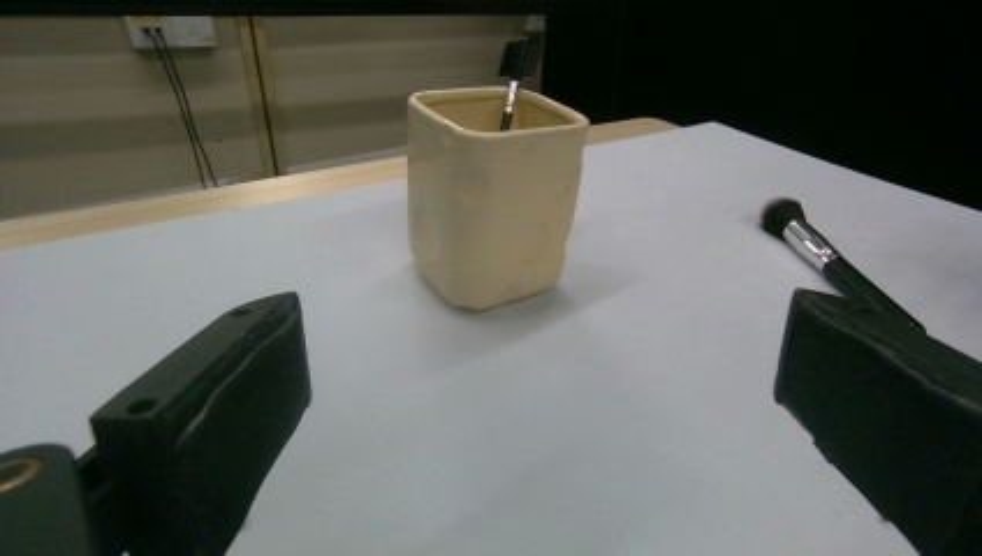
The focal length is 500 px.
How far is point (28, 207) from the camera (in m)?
1.135
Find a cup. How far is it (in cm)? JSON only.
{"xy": [492, 177], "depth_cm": 24.3}
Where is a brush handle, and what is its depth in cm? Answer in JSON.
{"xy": [844, 274], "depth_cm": 34.2}
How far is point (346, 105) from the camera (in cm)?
150.9
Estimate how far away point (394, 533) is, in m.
0.186
